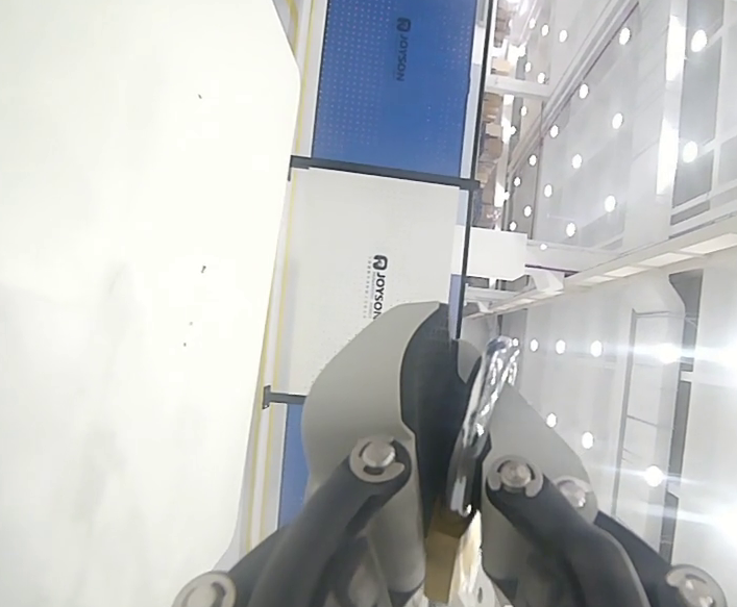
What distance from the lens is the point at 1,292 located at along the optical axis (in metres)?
0.23

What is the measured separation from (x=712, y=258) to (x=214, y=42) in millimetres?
4853

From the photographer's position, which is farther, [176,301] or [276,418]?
[276,418]

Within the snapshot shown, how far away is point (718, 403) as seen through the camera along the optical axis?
3666mm

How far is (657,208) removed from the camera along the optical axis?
4616 mm

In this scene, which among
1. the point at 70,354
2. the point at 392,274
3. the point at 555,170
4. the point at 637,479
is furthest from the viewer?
the point at 555,170

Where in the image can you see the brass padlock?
[445, 552]

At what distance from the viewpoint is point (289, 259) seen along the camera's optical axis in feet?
10.75

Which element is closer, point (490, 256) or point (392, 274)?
point (392, 274)

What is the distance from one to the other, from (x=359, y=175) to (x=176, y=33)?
2928 mm

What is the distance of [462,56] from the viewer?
3174mm

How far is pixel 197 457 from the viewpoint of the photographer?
0.48 metres

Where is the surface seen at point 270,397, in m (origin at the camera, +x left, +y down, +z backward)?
(0.596, 0.579, -3.185)

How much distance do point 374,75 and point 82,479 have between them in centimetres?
328.0

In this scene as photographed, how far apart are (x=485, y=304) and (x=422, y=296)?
4.17 m

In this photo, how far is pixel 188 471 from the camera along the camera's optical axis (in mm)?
462

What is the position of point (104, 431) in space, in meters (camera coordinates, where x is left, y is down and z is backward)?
(0.157, 0.077, -0.320)

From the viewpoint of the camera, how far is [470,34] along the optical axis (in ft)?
10.42
